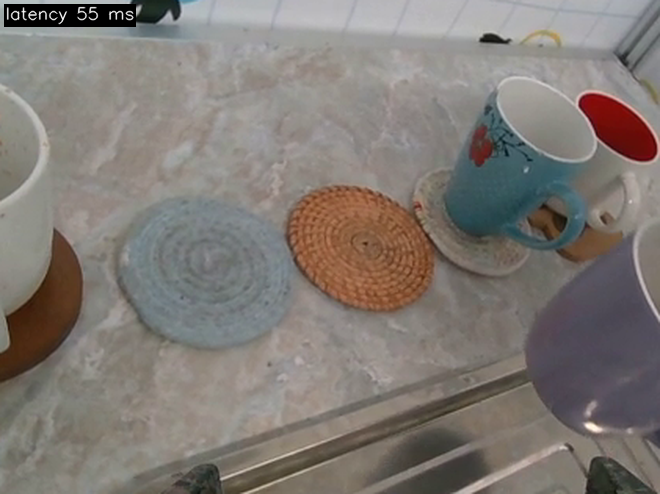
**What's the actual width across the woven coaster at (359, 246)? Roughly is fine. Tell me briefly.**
Somewhere near 11 centimeters.

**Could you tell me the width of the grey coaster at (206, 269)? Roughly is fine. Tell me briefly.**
10 centimeters or so.

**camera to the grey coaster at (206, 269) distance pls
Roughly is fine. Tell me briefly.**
Approximately 37 centimeters.

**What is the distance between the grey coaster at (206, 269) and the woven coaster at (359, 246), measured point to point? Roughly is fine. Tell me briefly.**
It comes to 11 centimeters.

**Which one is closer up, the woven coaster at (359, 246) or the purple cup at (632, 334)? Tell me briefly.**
The purple cup.

